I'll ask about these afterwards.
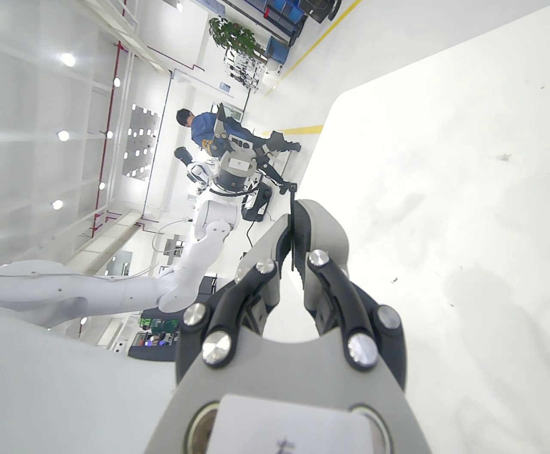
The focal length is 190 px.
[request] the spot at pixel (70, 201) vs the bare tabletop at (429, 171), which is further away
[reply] spot at pixel (70, 201)
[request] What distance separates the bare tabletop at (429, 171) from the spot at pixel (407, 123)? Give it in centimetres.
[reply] 12.2
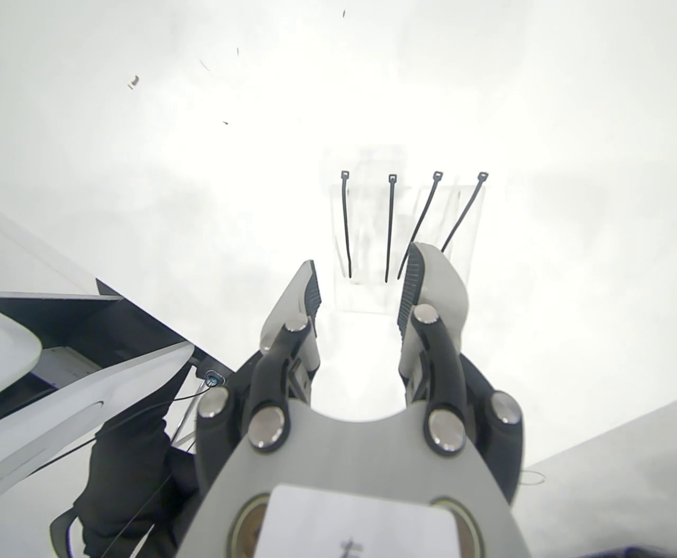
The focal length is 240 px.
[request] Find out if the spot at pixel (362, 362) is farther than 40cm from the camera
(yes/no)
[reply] No.
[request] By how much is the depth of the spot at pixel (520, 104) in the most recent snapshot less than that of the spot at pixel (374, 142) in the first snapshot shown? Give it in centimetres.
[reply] 27.1
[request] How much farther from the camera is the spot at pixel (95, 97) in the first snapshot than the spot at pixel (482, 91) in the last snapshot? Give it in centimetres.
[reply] 462.9
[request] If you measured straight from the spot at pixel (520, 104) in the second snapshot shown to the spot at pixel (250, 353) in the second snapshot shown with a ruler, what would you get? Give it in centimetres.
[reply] 32.7
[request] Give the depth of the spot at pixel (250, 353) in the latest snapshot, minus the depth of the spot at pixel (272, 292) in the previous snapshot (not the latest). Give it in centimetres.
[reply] 17.7
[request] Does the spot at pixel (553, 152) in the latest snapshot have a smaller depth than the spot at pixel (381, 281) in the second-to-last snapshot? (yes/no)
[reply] Yes.
